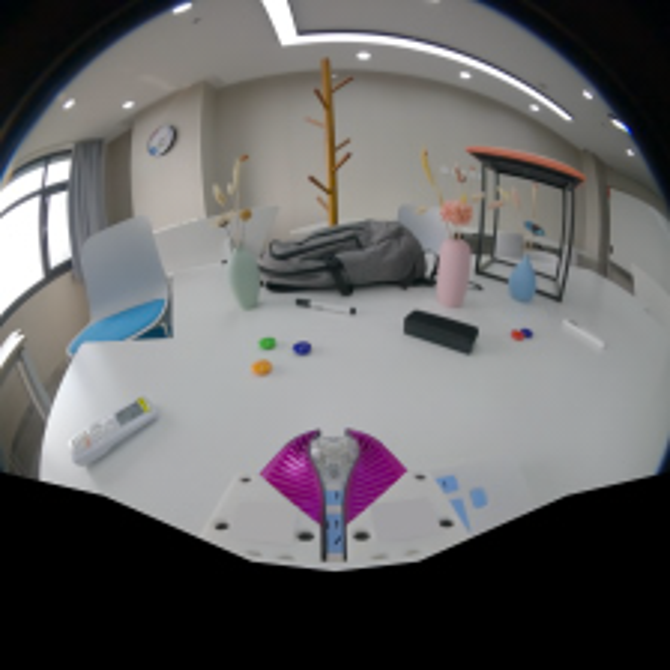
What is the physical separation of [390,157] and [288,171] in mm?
1066

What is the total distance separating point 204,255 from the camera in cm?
144.5

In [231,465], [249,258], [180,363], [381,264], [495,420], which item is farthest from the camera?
[381,264]

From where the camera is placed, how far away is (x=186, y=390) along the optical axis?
34.2 cm

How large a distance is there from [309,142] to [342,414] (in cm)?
273.1

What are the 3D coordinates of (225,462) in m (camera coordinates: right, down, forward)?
(-0.117, 0.136, 0.237)

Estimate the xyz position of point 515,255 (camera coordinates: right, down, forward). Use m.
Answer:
(1.761, -0.765, 2.018)

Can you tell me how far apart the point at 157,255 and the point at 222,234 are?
60.0cm

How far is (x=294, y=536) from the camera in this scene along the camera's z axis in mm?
62

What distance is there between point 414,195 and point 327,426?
2799mm

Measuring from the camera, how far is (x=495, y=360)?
378 mm

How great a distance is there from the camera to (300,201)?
2432 mm

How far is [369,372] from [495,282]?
663mm

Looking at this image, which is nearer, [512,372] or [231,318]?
[512,372]

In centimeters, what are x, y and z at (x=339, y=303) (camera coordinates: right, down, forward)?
(0.9, -7.2, 61.6)

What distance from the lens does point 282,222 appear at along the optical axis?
8.314ft

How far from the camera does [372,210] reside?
253.1cm

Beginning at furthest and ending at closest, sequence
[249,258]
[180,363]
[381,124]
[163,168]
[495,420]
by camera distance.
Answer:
1. [381,124]
2. [163,168]
3. [249,258]
4. [180,363]
5. [495,420]

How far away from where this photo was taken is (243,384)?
0.359 metres

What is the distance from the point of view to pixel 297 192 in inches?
93.67

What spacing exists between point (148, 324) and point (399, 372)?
75.4 cm

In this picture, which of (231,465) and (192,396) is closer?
(231,465)

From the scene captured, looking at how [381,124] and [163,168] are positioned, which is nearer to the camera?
[163,168]
